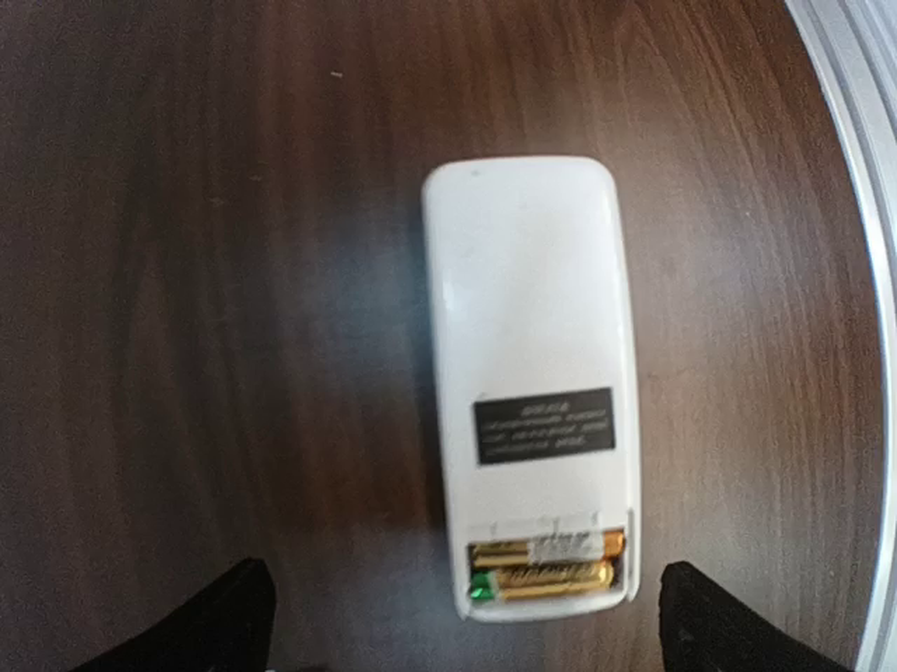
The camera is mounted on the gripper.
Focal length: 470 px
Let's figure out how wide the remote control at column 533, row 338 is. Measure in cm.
5.0
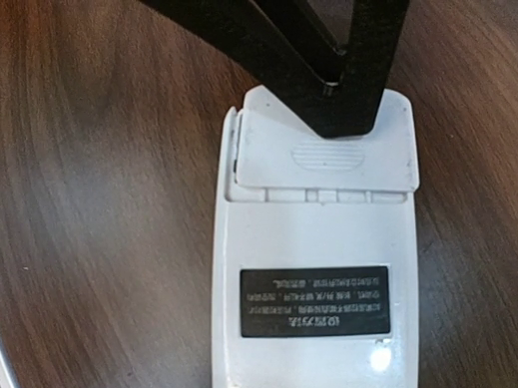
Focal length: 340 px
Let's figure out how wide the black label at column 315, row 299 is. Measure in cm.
1.7
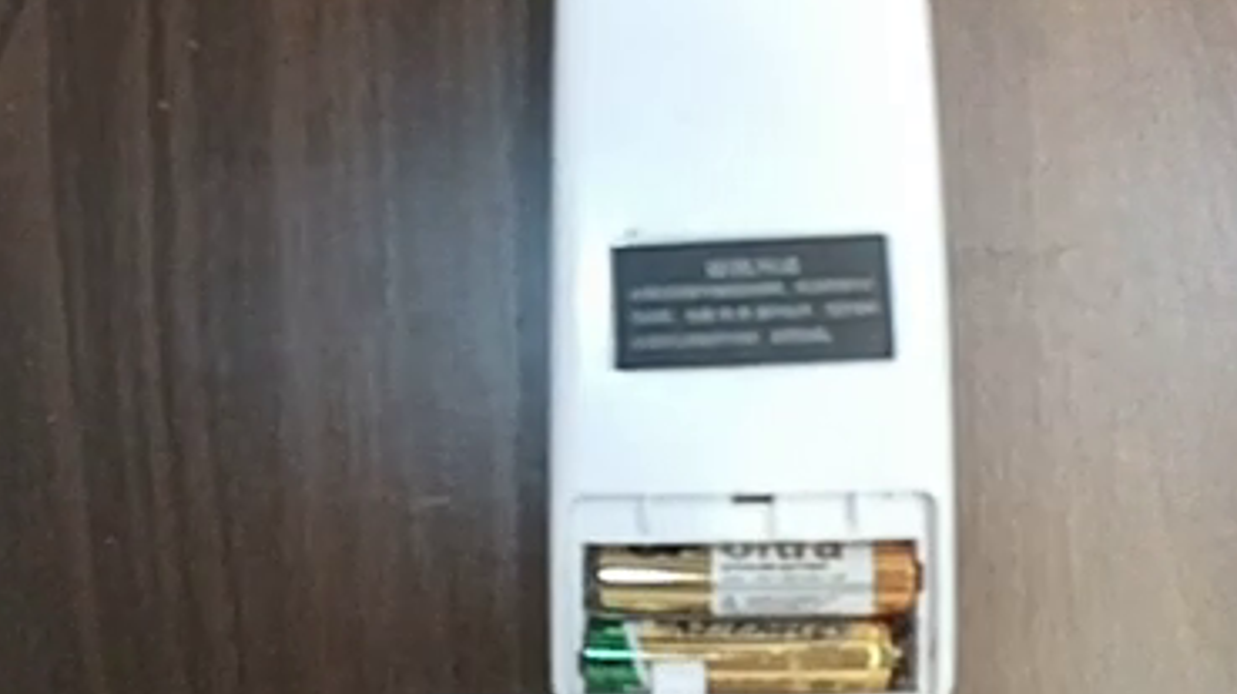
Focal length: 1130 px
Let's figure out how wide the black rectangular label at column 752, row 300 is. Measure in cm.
1.7
